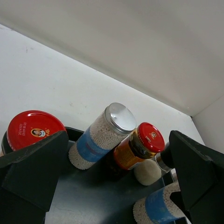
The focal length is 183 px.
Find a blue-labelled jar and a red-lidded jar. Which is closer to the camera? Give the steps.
Blue-labelled jar: pixel (157, 207), depth: about 33.5 cm
Red-lidded jar: pixel (30, 131), depth: about 20.1 cm
Compare the depths: 20.1 < 33.5
Answer: red-lidded jar
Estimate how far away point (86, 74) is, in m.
0.59
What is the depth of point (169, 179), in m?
0.50
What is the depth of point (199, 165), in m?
0.09
